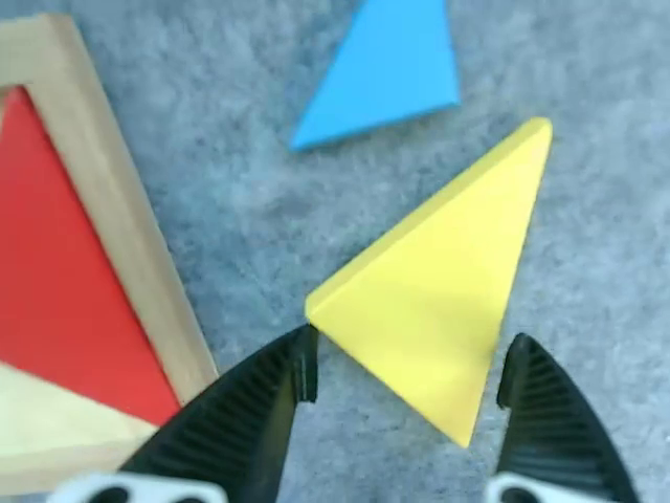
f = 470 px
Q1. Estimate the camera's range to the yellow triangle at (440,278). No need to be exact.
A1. I'd estimate 11 cm.

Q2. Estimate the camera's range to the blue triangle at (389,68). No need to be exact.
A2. I'd estimate 9 cm.

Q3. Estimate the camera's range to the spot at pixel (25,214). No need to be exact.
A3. I'd estimate 10 cm.

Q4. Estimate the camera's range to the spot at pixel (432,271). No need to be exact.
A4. I'd estimate 11 cm.

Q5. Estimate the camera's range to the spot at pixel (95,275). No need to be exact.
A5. I'd estimate 11 cm.

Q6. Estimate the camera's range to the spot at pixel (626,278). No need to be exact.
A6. I'd estimate 12 cm.

